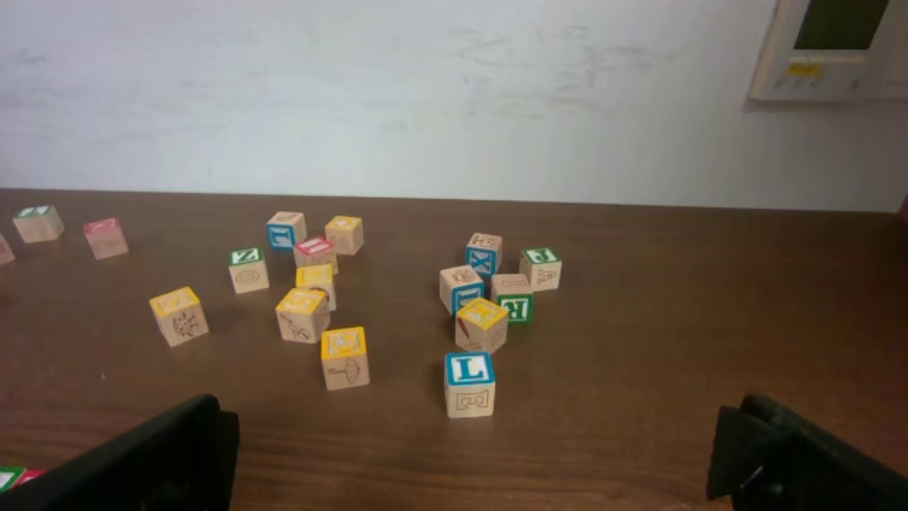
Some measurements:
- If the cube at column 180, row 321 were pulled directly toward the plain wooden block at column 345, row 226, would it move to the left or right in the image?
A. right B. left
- A.
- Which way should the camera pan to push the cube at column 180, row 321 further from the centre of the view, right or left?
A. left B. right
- B.
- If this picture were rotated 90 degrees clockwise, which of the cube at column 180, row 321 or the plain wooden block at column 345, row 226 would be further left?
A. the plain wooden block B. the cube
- B.
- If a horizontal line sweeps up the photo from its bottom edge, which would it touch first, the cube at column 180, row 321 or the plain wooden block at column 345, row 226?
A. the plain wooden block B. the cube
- B.
